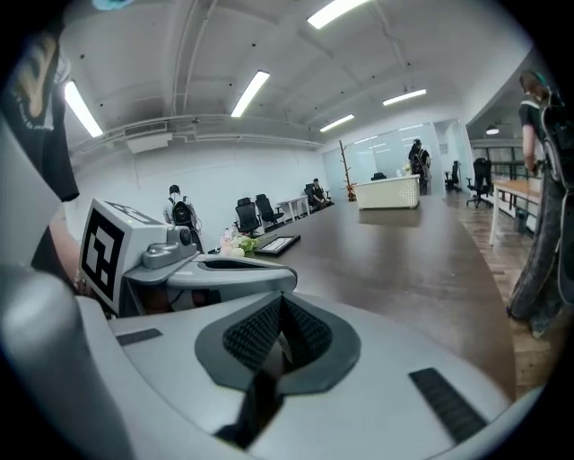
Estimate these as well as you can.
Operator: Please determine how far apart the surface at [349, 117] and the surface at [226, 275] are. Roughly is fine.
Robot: 16 ft
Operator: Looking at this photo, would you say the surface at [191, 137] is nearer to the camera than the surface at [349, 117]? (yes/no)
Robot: yes
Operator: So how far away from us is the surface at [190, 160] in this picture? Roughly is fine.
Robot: 9 ft
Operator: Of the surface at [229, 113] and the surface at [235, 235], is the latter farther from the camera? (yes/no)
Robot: no
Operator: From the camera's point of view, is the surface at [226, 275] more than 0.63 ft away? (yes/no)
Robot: no
